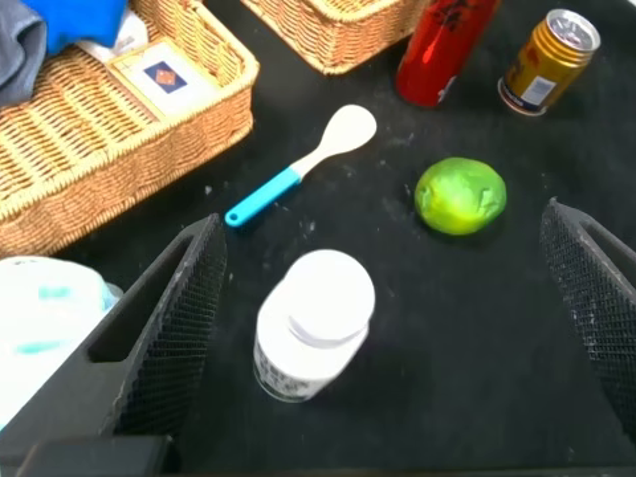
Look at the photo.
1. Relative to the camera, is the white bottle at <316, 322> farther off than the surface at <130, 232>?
no
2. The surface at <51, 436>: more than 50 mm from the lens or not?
yes
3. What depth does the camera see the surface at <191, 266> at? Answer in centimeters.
Around 10.0 cm.
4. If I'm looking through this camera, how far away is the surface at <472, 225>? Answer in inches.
Somewhere near 13.7 in.
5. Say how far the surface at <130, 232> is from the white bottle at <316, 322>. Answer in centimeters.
Looks like 21.3 cm.
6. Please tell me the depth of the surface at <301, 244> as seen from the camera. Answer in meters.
0.353 m.
